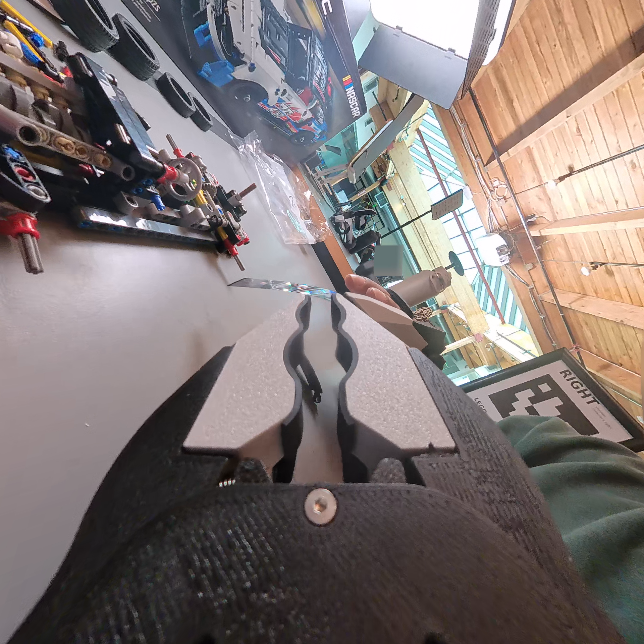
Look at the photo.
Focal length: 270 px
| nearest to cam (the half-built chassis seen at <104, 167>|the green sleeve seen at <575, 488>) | The half-built chassis. |
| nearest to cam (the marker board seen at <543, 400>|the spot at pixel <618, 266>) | The marker board seen at <543, 400>. |
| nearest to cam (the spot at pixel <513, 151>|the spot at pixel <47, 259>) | The spot at pixel <47, 259>. |
